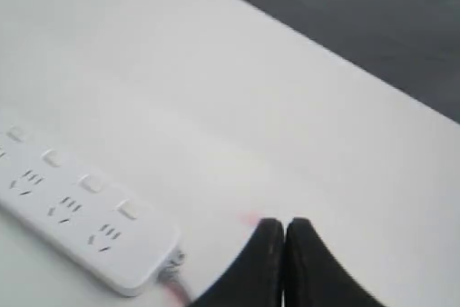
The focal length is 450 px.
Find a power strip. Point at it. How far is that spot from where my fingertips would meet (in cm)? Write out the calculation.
Where the fingertips would meet: at (284, 273), depth ~ 12.0 cm
Power strip: at (72, 208), depth ~ 38.0 cm
Forward = object depth - fingertip depth = 38.0 - 12.0 = 26.0 cm
Right of the fingertips ~ -17.6 cm
Down from the fingertips ~ 1.7 cm
Total distance = sqrt(forward**2 + right**2 + down**2) = sqrt(26.0**2 + (-17.6)**2 + 1.7**2) = 31.4 cm
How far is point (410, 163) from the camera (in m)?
0.534
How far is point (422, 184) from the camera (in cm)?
51.9
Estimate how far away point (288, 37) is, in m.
0.618
